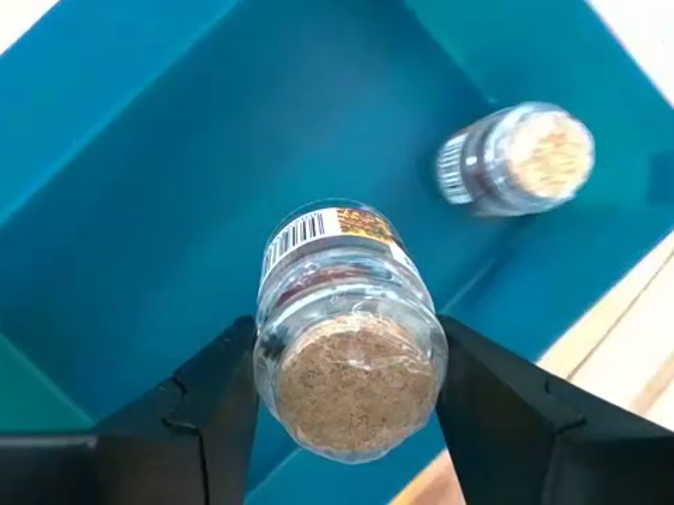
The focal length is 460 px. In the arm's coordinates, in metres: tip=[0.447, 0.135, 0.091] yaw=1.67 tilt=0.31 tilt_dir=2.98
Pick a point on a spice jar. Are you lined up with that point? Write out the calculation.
Spice jar: pixel (350, 347)
Where the gripper would land: (348, 335)
Gap right in the picture ≈ -0.005 m
Gap up in the picture ≈ 0.003 m
Picture right, in the arm's axes = (cos(yaw), sin(yaw)) = (cos(1.67), sin(1.67)) = (-0.099, 0.995)
Picture up, in the arm's axes = (-sin(yaw), cos(yaw)) = (-0.995, -0.099)
Move = gap right · picture right + gap up · picture up = -0.005 · (-0.099, 0.995) + 0.003 · (-0.995, -0.099) = (-0.002, -0.005) m
New position = tip + move = (0.447, 0.135) + (-0.002, -0.005) = (0.445, 0.130) m
Distance to move = √((-0.002)² + (-0.005)²) = 0.005 m
Lined up (within 0.02 m)? 0.005 < 0.02, so yes
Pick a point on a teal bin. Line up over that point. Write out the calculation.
Teal bin: pixel (65, 217)
Where the gripper would land: (348, 335)
Gap right in the picture ≈ -0.108 m
Gap up in the picture ≈ 0.032 m
Picture right, in the arm's axes = (cos(yaw), sin(yaw)) = (cos(1.67), sin(1.67)) = (-0.099, 0.995)
Picture up, in the arm's axes = (-sin(yaw), cos(yaw)) = (-0.995, -0.099)
Move = gap right · picture right + gap up · picture up = -0.108 · (-0.099, 0.995) + 0.032 · (-0.995, -0.099) = (-0.021, -0.111) m
New position = tip + move = (0.447, 0.135) + (-0.021, -0.111) = (0.426, 0.024) m
Distance to move = √((-0.021)² + (-0.111)²) = 0.113 m
Already lined up (within 0.02 m)? 0.113 ≥ 0.02, so no
